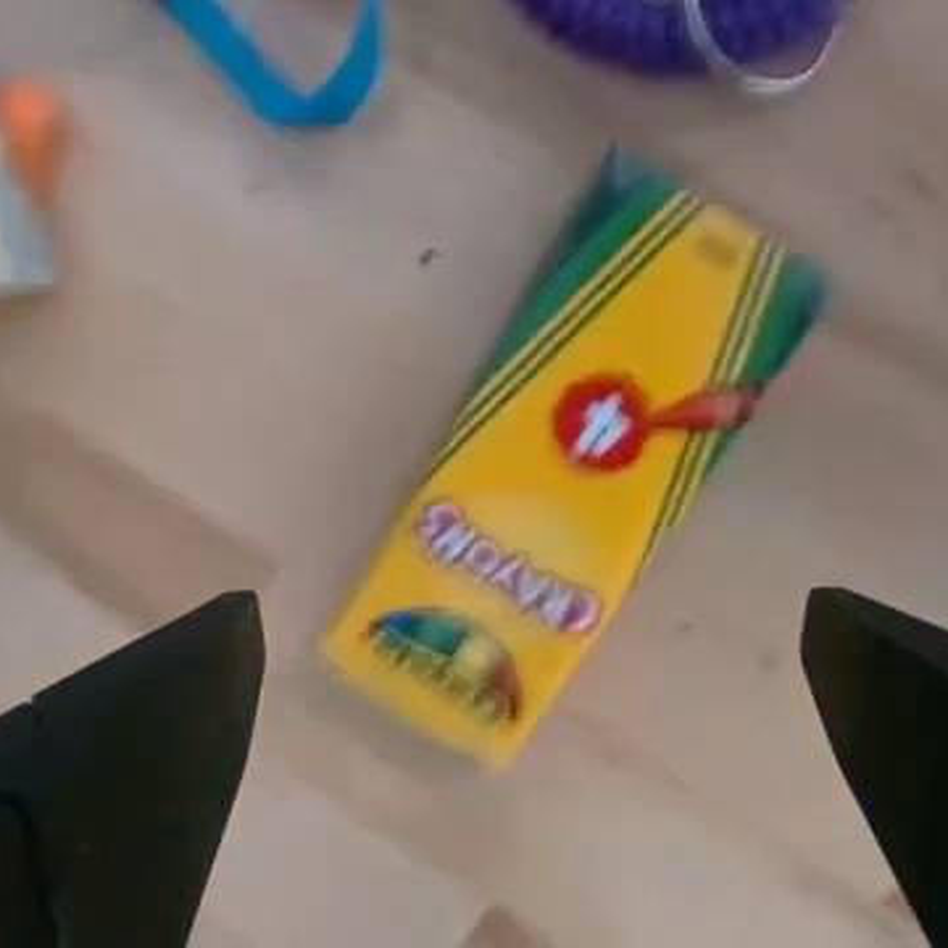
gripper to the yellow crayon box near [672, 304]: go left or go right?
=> I'd say right.
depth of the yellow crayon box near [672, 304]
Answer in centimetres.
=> The depth is 12.6 cm.
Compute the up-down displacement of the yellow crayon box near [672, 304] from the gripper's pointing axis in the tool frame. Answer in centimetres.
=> Move 3.5 cm up.
